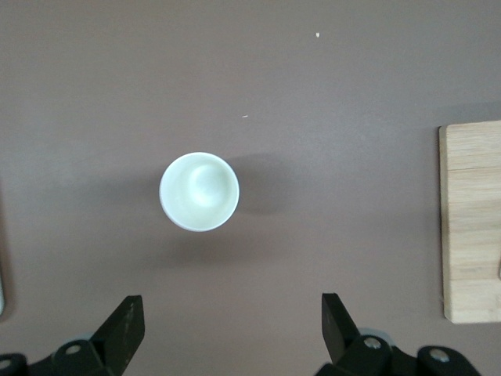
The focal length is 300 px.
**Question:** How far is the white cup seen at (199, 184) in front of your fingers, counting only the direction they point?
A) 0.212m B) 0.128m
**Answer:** A) 0.212m

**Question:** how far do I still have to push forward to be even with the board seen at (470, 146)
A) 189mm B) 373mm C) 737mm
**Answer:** A) 189mm

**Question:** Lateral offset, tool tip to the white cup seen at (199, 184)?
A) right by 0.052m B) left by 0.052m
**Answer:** B) left by 0.052m

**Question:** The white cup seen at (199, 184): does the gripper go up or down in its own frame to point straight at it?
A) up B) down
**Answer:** A) up

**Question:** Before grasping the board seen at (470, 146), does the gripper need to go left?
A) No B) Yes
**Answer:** A) No

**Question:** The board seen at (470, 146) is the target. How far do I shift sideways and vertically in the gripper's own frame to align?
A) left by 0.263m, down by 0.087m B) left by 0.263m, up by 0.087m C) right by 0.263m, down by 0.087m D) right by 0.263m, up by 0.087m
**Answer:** D) right by 0.263m, up by 0.087m

